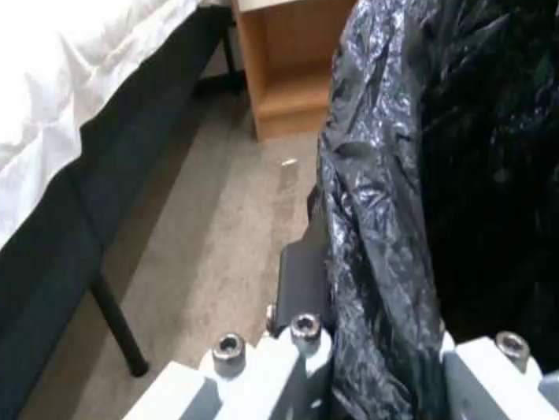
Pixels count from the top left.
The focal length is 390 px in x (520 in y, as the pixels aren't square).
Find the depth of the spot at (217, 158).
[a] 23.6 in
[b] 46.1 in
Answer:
[b]
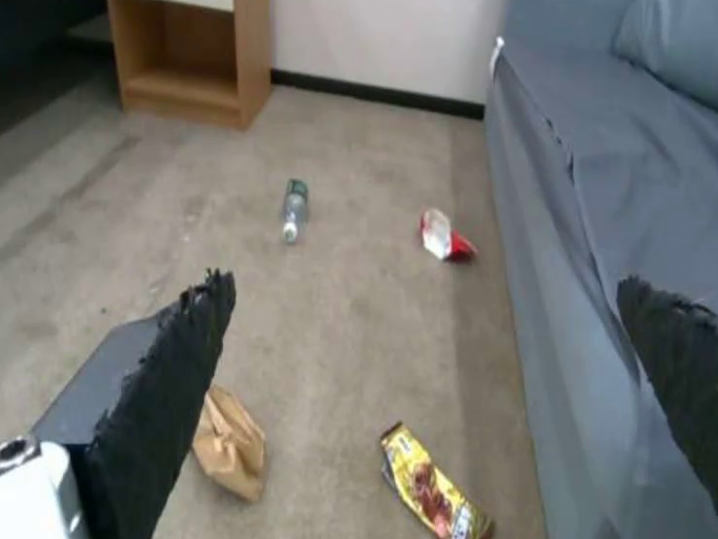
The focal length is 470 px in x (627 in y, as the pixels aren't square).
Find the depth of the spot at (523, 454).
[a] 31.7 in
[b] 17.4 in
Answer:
[a]
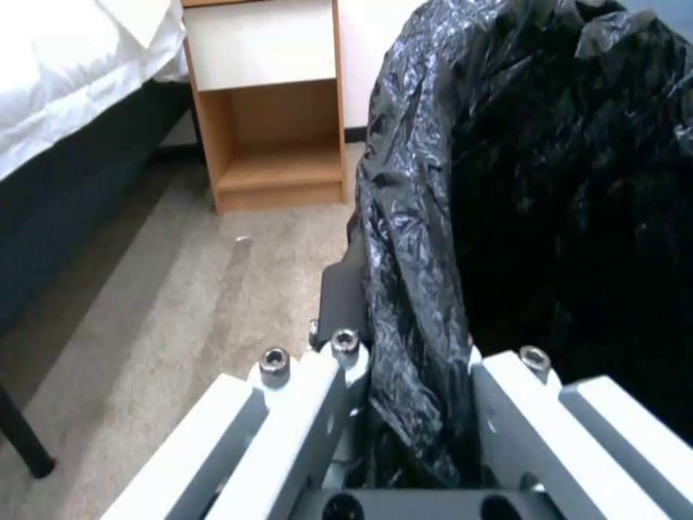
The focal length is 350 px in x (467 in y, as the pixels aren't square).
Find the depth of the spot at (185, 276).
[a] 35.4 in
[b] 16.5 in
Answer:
[a]
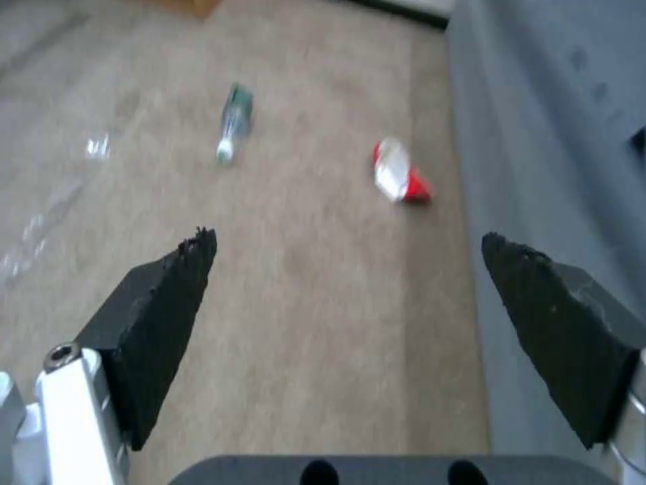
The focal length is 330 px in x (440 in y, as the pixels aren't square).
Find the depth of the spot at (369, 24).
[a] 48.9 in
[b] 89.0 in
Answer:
[a]
